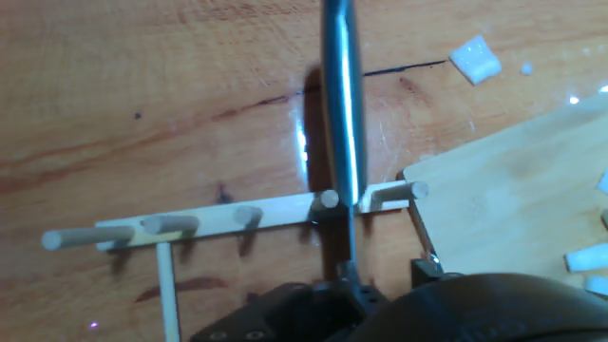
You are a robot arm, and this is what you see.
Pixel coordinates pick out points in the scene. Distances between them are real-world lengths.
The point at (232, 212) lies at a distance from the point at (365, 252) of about 10.0 cm.
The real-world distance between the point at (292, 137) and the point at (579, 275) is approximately 22.3 cm.
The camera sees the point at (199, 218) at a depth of 29.0 cm.
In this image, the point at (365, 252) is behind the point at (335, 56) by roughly 9.3 cm.
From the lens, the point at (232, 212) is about 29.0 cm away.
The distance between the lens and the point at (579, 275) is 29.9 cm.
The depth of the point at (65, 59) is 31.6 cm.
